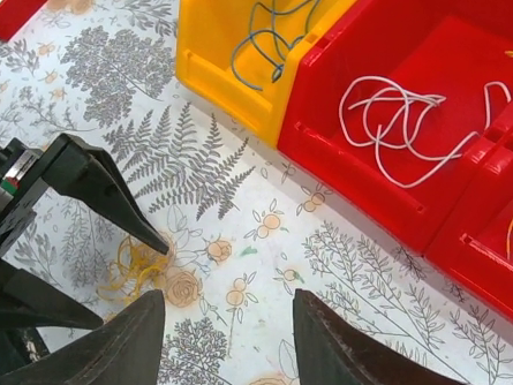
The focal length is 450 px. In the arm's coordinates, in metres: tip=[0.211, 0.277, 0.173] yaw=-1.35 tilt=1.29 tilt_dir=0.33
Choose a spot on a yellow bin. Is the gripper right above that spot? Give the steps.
Yellow bin: pixel (217, 4)
Going straight down, the gripper lands at: (318, 364)
Offset right in the picture ≈ -0.046 m
Offset up in the picture ≈ 0.258 m
Picture right, in the arm's axes = (cos(yaw), sin(yaw)) = (cos(-1.35), sin(-1.35)) = (0.219, -0.976)
Picture up, in the arm's axes = (-sin(yaw), cos(yaw)) = (0.976, 0.219)
Move = offset right × picture right + offset up × picture up = -0.046 × (0.219, -0.976) + 0.258 × (0.976, 0.219) = (0.242, 0.101) m
New position = tip + move = (0.211, 0.277) + (0.242, 0.101) = (0.453, 0.378) m
Length of the move = √(0.242² + 0.101²) = 0.262 m
Lined up (within 0.02 m)? 0.262 ≥ 0.02, so no
